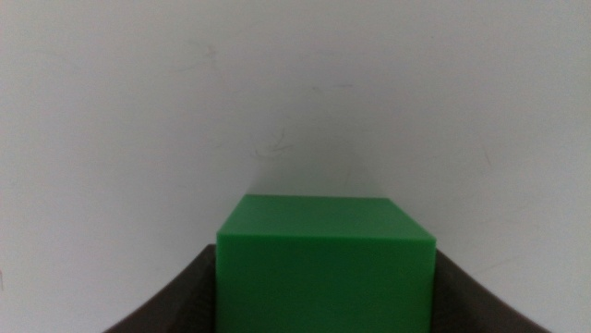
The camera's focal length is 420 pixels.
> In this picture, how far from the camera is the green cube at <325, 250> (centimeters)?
9.6 centimetres.
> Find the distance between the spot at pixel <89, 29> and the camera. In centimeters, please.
13.7 centimetres.
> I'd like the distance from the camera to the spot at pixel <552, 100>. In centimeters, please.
14.0 centimetres.
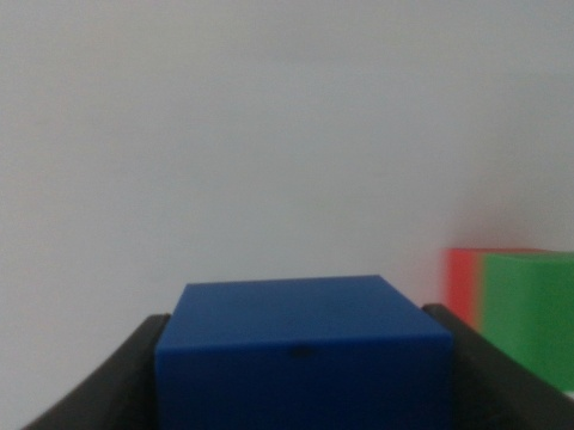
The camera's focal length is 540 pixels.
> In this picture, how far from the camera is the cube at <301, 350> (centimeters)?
9.7 centimetres.
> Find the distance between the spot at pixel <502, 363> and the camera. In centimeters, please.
9.0 centimetres.
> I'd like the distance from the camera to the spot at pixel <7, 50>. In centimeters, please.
30.3 centimetres.
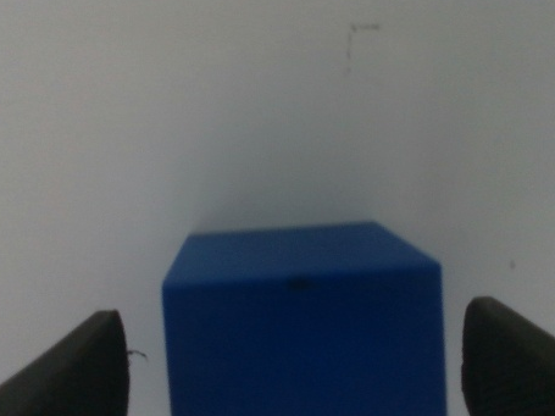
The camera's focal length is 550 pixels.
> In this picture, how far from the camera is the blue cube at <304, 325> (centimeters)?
10.4 centimetres.
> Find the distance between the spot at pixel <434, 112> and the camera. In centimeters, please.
15.7 centimetres.
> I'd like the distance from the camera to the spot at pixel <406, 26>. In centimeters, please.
15.5 centimetres.
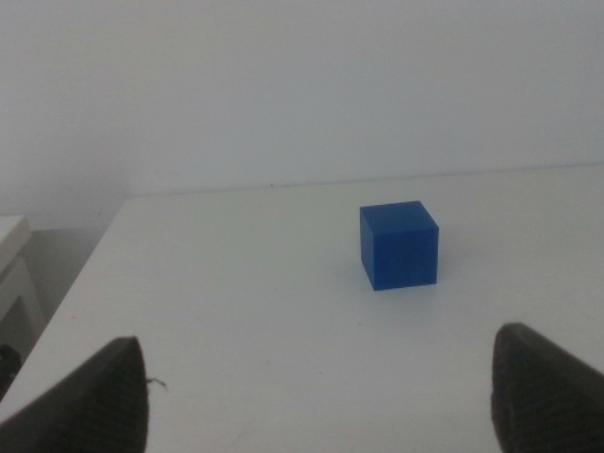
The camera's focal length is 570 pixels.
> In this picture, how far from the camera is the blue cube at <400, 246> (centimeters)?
42.4 centimetres.
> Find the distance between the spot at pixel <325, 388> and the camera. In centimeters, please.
35.5 centimetres.
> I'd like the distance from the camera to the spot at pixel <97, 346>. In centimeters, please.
41.5 centimetres.
